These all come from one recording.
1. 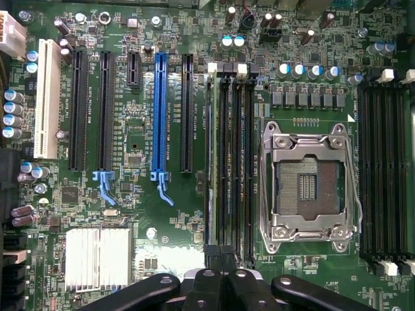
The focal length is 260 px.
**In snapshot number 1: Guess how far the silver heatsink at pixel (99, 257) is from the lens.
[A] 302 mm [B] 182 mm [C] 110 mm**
[B] 182 mm

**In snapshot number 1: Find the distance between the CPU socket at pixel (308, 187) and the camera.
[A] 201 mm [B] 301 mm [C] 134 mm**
[A] 201 mm

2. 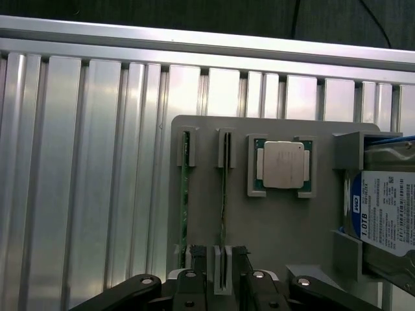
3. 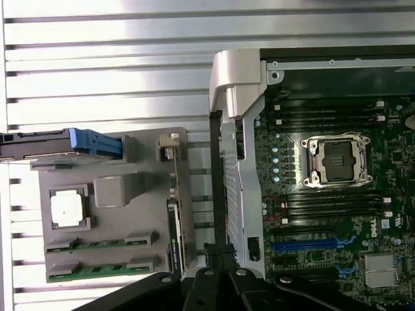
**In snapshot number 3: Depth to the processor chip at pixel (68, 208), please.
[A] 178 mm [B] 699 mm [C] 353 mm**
[C] 353 mm

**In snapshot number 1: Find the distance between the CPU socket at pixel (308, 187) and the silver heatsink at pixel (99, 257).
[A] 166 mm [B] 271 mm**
[A] 166 mm

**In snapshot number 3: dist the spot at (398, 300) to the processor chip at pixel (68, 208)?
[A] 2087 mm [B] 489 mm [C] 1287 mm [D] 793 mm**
[B] 489 mm

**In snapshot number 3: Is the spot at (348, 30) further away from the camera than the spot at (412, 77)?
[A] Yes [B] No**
[A] Yes

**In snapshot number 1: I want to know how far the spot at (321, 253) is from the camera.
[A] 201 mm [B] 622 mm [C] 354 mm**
[A] 201 mm

